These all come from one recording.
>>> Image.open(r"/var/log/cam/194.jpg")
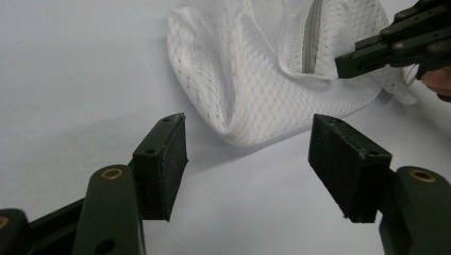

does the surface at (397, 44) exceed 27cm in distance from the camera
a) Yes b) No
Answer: b
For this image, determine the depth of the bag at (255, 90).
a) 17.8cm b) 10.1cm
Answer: a
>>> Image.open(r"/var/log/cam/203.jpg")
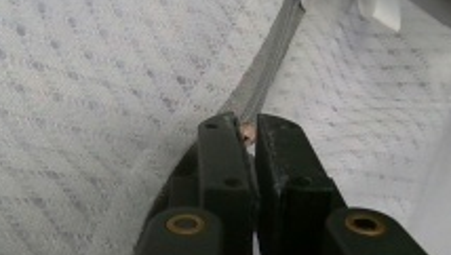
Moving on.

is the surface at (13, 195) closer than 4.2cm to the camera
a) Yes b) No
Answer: b
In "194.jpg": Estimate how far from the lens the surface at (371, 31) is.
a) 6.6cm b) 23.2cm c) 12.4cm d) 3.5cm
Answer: b
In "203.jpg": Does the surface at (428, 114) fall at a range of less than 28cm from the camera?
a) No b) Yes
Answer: b
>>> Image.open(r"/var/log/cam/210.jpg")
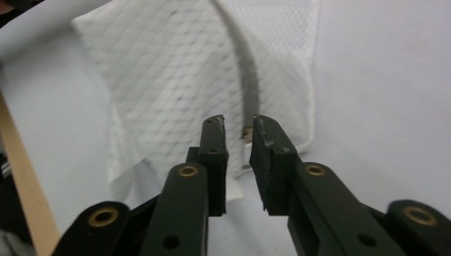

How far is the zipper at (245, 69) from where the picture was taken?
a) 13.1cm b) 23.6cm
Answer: a
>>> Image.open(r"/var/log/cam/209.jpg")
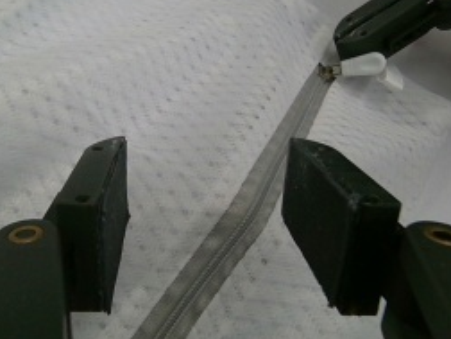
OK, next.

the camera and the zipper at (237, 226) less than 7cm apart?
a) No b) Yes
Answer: a
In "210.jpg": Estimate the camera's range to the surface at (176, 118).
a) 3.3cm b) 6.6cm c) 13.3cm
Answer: c
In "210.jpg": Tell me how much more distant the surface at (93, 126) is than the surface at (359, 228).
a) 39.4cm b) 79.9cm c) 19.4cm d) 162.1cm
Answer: c
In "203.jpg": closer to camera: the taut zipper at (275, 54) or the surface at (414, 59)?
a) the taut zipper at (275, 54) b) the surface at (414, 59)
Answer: a
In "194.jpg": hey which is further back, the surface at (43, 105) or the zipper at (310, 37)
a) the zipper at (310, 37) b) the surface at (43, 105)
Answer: a
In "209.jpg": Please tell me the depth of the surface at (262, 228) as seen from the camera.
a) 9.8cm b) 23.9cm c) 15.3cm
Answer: c
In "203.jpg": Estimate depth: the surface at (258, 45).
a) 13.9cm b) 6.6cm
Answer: a
